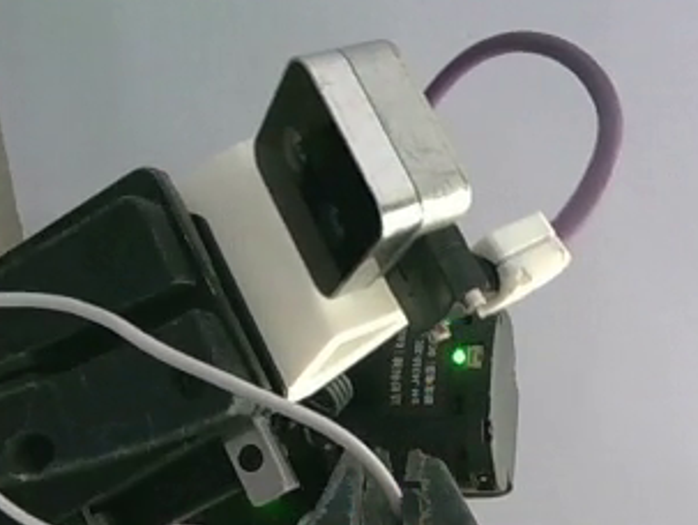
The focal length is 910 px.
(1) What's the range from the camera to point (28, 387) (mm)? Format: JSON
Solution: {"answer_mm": 182}
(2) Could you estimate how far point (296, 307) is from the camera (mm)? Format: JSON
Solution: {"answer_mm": 207}
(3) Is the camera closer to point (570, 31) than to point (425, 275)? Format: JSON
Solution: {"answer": false}
